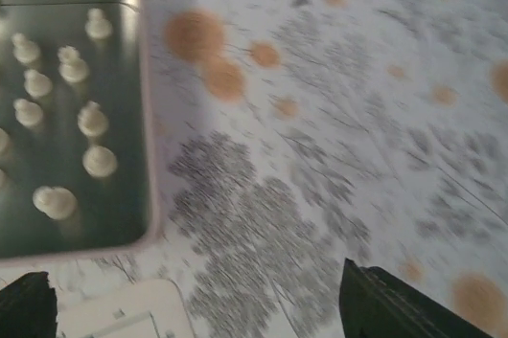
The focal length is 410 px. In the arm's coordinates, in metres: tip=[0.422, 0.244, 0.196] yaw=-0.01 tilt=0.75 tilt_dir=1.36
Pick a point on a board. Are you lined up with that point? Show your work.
Board: at (124, 332)
Going straight down, the gripper lands at: (162, 277)
Offset right in the picture ≈ -0.024 m
Offset up in the picture ≈ -0.033 m
Picture right, in the arm's axes = (cos(yaw), sin(yaw)) = (cos(-0.01), sin(-0.01)) = (1.000, -0.010)
Picture up, in the arm's axes = (-sin(yaw), cos(yaw)) = (0.010, 1.000)
Move = offset right × picture right + offset up × picture up = -0.024 × (1.000, -0.010) + (-0.033) × (0.010, 1.000) = (-0.024, -0.033) m
Target = tip + move = (0.422, 0.244) + (-0.024, -0.033) = (0.398, 0.211) m
Length of the move = √((-0.024)² + (-0.033)²) = 0.041 m
Lined up (within 0.02 m)? 0.041 ≥ 0.02, so no
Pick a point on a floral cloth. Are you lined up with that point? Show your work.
Floral cloth: at (370, 138)
Going straight down, the gripper lands at: (162, 277)
Offset right in the picture ≈ 0.153 m
Offset up in the picture ≈ 0.099 m
Picture right, in the arm's axes = (cos(yaw), sin(yaw)) = (cos(-0.01), sin(-0.01)) = (1.000, -0.010)
Picture up, in the arm's axes = (-sin(yaw), cos(yaw)) = (0.010, 1.000)
Move = offset right × picture right + offset up × picture up = 0.153 × (1.000, -0.010) + 0.099 × (0.010, 1.000) = (0.154, 0.097) m
Target = tip + move = (0.422, 0.244) + (0.154, 0.097) = (0.576, 0.341) m
Length of the move = √(0.154² + 0.097²) = 0.182 m
Lined up (within 0.02 m)? 0.182 ≥ 0.02, so no
